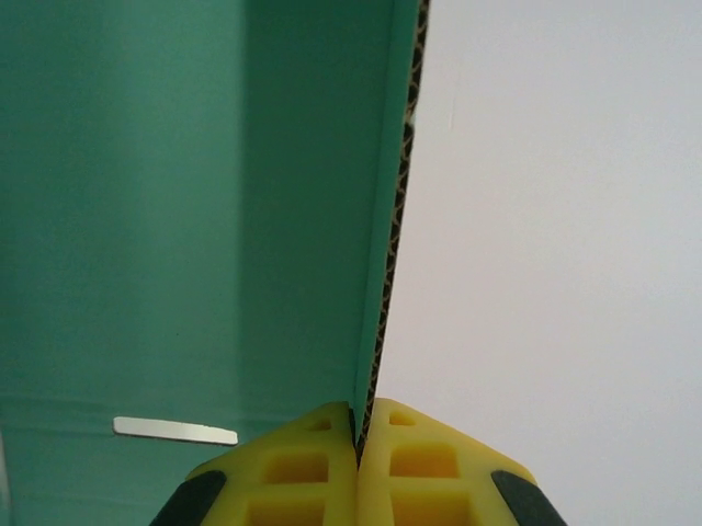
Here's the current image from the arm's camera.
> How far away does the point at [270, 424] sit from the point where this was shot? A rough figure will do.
It's about 5in away.
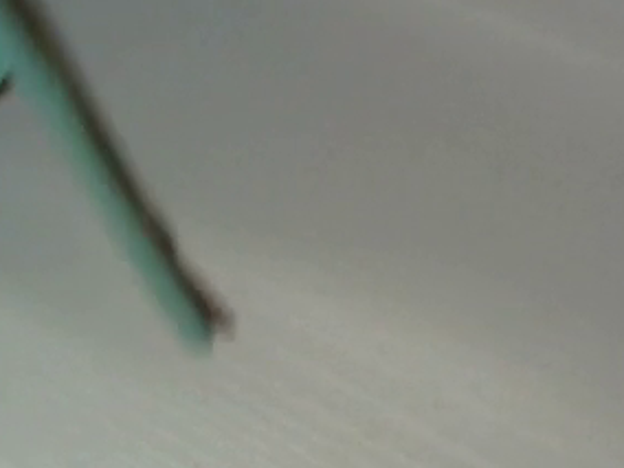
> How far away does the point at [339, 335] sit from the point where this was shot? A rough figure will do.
It's about 8in away.
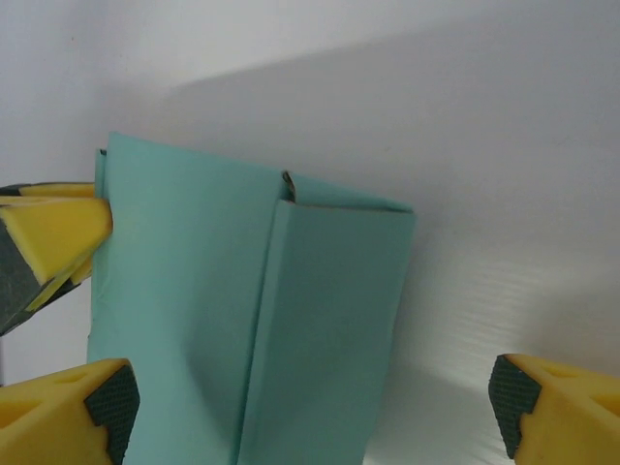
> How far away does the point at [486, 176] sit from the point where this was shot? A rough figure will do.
It's about 4in away.
